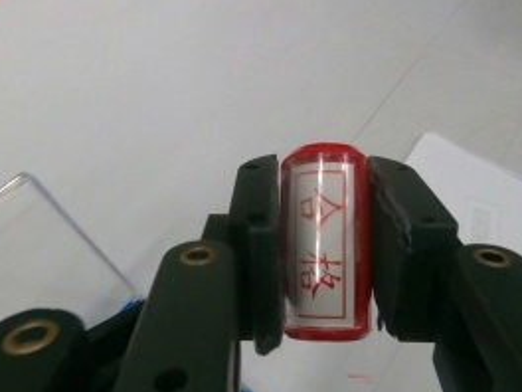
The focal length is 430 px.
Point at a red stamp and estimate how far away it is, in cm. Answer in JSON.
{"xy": [325, 252], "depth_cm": 10.1}
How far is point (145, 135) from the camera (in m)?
0.283
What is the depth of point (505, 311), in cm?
6.5
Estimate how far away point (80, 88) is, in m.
0.298
